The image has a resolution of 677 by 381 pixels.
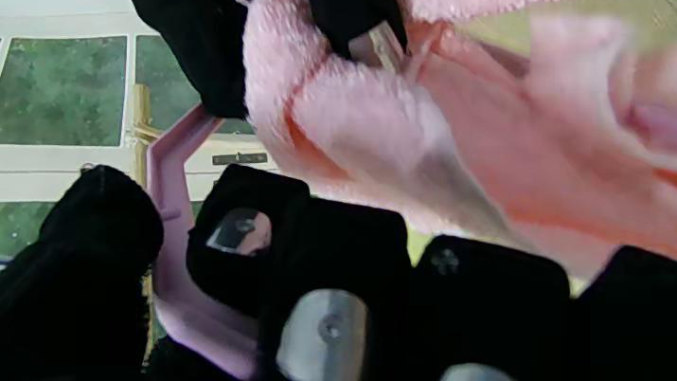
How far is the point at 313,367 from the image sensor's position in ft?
0.22

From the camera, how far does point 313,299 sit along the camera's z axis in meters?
0.07

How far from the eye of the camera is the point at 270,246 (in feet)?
0.28

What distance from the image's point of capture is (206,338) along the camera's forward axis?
82 mm

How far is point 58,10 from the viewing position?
77.1 cm

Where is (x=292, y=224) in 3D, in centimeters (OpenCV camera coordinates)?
(-0.8, 0.5, 8.3)

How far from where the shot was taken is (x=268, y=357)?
71mm

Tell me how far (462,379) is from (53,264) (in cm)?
5.5

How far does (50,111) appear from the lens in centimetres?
68.5

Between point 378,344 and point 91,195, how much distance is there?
5.1 cm

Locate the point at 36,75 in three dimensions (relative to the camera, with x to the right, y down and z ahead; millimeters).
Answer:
(-448, -171, 707)

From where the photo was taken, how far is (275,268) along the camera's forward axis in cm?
7.9

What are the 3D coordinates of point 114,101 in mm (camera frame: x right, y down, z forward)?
(-333, -132, 725)

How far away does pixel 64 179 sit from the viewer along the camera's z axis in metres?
0.64
